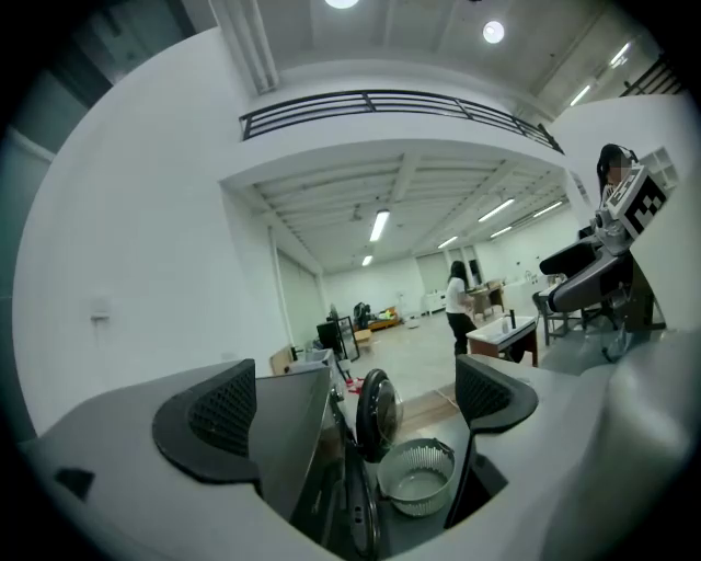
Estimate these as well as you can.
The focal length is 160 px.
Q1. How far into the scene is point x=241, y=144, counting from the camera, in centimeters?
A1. 121.3

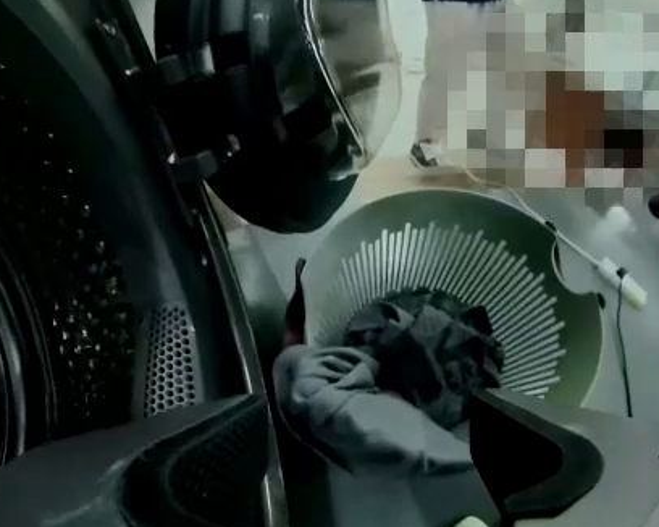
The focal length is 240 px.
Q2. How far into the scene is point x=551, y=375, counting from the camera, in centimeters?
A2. 21.1

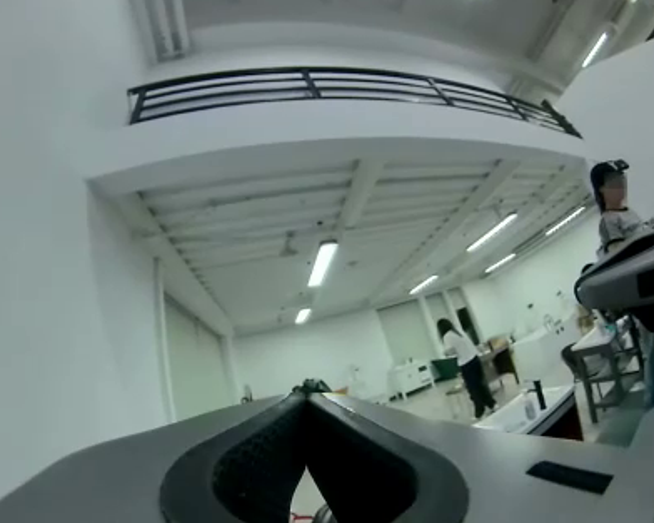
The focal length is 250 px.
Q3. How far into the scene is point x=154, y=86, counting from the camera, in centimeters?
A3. 182.5

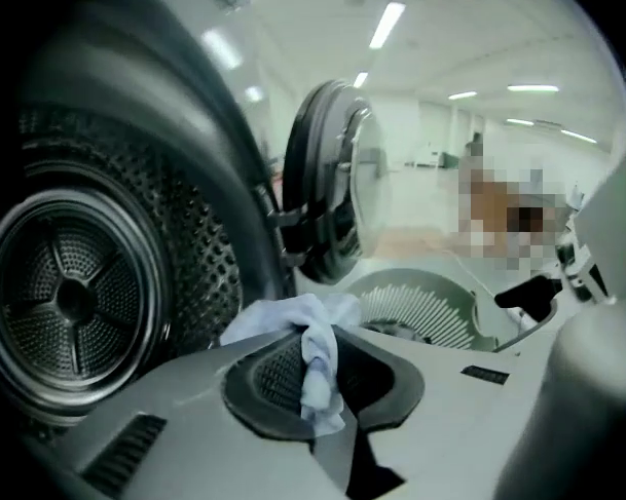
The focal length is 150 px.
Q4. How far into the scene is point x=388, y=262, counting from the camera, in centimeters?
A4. 79.9

